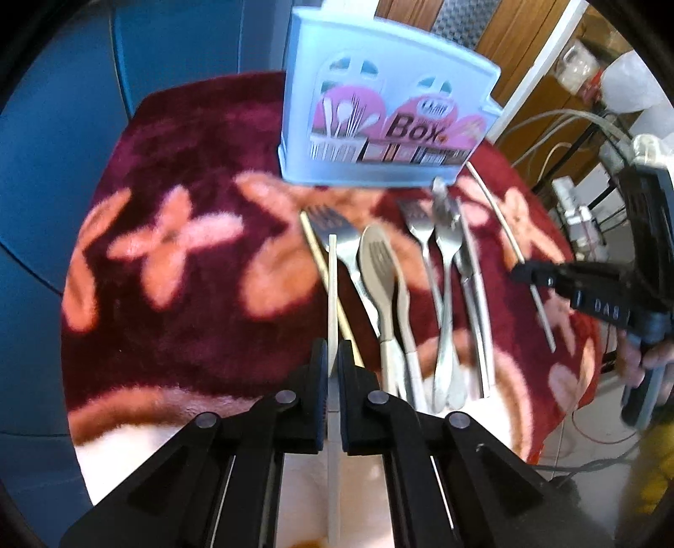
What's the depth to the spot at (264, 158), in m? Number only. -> 0.207
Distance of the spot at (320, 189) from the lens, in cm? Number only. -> 20.1
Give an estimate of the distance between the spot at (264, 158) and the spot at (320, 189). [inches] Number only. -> 2.5
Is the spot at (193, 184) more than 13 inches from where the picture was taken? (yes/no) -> No.
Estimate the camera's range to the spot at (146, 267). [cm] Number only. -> 13.7
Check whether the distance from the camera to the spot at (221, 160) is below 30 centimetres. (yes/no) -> Yes.
